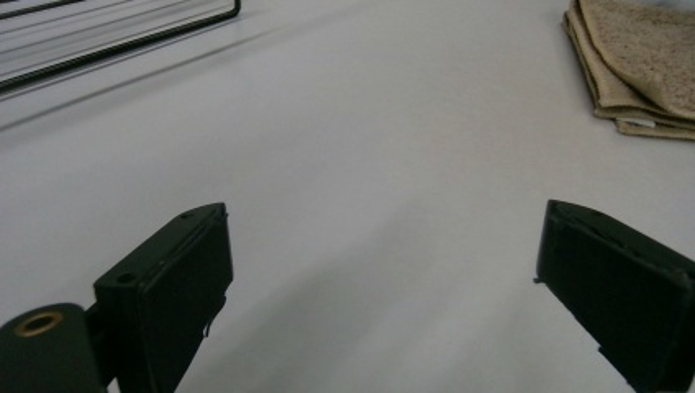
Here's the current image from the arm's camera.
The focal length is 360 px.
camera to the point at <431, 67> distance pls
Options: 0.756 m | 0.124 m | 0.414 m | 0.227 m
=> 0.227 m
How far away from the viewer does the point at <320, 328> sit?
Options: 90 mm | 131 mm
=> 131 mm
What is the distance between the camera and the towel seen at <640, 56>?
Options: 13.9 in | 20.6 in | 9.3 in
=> 9.3 in
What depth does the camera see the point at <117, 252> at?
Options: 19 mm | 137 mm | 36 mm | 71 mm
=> 137 mm
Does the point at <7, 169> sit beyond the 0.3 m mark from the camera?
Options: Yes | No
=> No
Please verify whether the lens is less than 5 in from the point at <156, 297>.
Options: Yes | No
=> Yes
